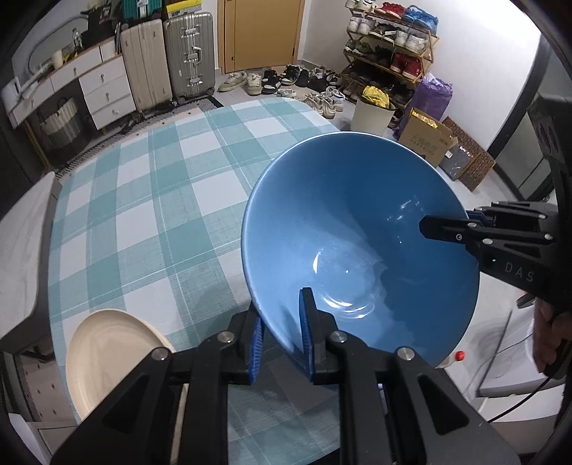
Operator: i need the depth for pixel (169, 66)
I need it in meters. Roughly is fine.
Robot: approximately 1.03 meters
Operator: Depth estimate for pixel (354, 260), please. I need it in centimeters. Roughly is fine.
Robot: approximately 18 centimeters
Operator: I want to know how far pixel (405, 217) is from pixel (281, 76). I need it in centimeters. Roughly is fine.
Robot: approximately 204 centimeters
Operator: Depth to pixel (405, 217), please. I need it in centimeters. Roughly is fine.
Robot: approximately 17 centimeters
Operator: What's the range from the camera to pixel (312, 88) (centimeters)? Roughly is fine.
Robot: approximately 155 centimeters
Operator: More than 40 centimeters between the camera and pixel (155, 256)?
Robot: no
